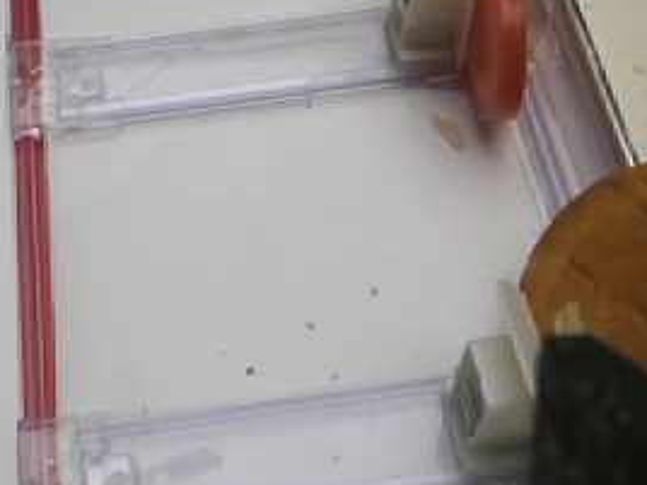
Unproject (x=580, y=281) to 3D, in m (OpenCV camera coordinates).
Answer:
(0.069, 0.010, 0.331)

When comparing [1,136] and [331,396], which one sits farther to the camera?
[1,136]

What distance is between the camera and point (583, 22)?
15.67 inches

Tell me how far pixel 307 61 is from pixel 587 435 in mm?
311

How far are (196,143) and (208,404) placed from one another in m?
0.091

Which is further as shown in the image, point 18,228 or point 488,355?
point 18,228

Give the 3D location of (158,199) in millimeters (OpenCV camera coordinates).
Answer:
(-53, -14, 378)

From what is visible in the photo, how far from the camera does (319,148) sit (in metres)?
0.390

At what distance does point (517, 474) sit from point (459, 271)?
64 millimetres

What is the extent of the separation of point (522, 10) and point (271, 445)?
0.145 m

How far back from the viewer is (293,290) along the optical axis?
1.195 ft

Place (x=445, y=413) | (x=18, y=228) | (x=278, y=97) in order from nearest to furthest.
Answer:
1. (x=445, y=413)
2. (x=18, y=228)
3. (x=278, y=97)

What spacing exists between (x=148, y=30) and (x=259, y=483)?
6.58 inches

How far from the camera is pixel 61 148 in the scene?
38.6 centimetres

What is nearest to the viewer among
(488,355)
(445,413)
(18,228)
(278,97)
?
(488,355)

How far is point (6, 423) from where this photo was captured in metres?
0.340

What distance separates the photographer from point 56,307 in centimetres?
35.8

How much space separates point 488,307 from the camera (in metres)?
0.364

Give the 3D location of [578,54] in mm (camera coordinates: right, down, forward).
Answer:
(83, -62, 396)

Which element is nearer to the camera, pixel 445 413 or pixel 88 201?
pixel 445 413

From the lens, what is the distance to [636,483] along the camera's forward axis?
99 millimetres

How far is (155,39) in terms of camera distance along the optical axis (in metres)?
0.410
